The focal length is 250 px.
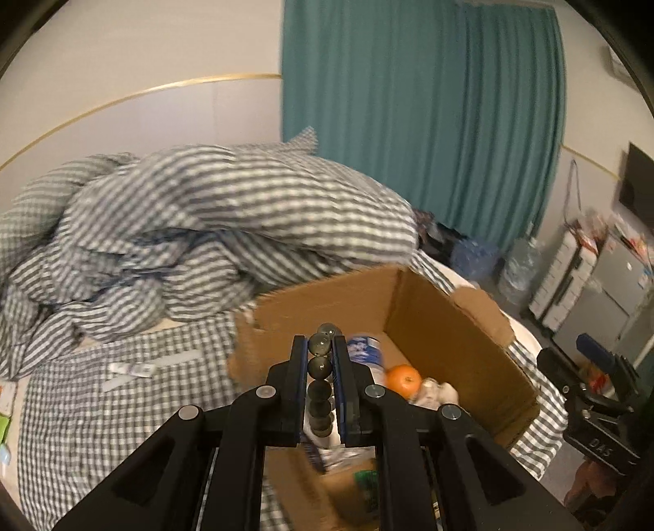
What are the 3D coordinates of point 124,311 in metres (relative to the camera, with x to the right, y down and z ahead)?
(-0.387, 0.064, 0.394)

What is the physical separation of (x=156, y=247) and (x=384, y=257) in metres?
0.38

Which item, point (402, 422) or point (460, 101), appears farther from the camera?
point (460, 101)

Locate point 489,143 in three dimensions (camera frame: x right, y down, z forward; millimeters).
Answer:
(1439, -1146, 1513)

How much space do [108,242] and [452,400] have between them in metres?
0.59

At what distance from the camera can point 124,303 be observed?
1.303 feet

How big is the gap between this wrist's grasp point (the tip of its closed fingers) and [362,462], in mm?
227

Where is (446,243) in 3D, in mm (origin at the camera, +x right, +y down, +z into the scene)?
(1099, -314, 1946)

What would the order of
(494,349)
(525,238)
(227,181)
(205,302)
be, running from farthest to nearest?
(525,238), (205,302), (227,181), (494,349)

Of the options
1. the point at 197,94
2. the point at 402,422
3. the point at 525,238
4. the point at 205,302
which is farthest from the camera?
the point at 525,238

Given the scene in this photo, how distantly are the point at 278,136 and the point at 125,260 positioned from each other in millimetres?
1078

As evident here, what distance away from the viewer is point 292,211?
32.0 cm

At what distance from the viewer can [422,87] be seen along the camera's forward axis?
132.9cm

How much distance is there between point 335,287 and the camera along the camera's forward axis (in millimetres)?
336

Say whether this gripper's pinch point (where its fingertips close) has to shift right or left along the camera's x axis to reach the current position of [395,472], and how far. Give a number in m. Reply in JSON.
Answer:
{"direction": "right", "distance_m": 0.018}

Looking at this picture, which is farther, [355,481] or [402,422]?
[355,481]

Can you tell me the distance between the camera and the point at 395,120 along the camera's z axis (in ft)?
4.74

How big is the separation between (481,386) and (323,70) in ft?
5.04

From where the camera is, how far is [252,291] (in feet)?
1.61

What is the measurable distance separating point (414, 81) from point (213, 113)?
1.38 metres

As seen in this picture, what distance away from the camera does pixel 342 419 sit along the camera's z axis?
0.07 m

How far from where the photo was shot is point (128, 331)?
1.304 feet

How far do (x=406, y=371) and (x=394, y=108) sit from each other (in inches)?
68.19

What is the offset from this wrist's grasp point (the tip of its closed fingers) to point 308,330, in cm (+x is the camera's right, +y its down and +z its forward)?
(-1.2, 3.8, 22.8)

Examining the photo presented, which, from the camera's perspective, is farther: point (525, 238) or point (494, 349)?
point (525, 238)

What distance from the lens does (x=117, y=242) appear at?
336mm

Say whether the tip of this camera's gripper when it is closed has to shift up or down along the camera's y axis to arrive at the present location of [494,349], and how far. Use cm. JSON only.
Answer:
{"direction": "down", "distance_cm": 4.5}
